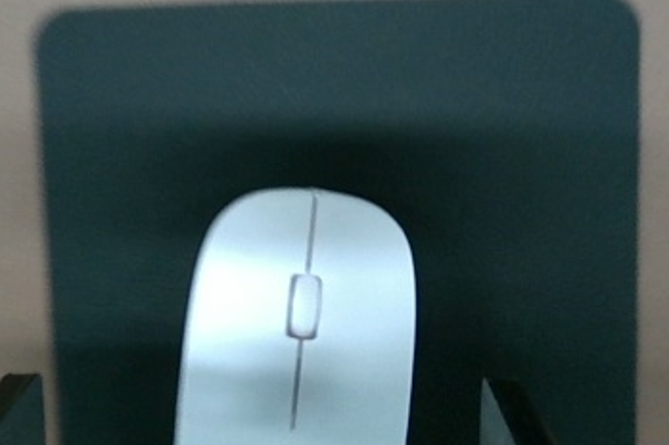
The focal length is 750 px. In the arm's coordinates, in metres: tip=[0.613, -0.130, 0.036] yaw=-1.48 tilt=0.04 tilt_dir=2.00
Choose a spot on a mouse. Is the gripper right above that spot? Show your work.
Mouse: pixel (298, 346)
Spot straight below the gripper: (270, 363)
Gap right in the picture ≈ 0.006 m
Gap up in the picture ≈ 0.004 m
Picture right, in the arm's axes = (cos(yaw), sin(yaw)) = (cos(-1.48), sin(-1.48)) = (0.091, -0.996)
Picture up, in the arm's axes = (-sin(yaw), cos(yaw)) = (0.996, 0.091)
Move = gap right × picture right + gap up × picture up = 0.006 × (0.091, -0.996) + 0.004 × (0.996, 0.091) = (0.005, -0.006) m
Target = tip + move = (0.613, -0.130) + (0.005, -0.006) = (0.618, -0.136) m
Length of the move = √(0.005² + (-0.006)²) = 0.008 m
Lined up (within 0.02 m)? 0.008 < 0.02, so yes
